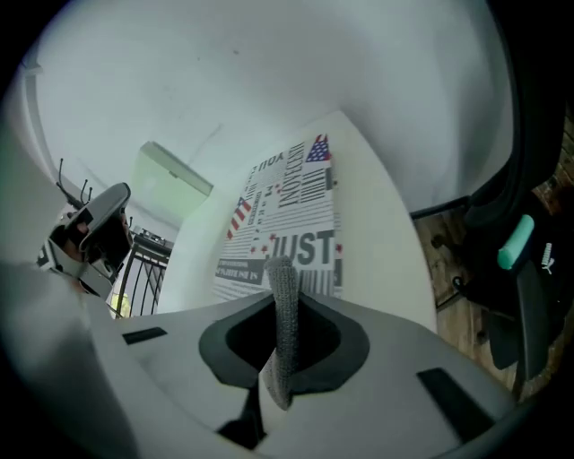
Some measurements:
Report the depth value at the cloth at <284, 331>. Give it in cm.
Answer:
8.0 centimetres
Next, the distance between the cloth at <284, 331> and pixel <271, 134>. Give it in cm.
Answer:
42.6 centimetres
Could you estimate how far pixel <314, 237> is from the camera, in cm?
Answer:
12.1 centimetres
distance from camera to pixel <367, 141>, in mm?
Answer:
320 millimetres
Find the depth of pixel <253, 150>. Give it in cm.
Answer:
38.4 centimetres
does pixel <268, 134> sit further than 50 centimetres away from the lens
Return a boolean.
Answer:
False
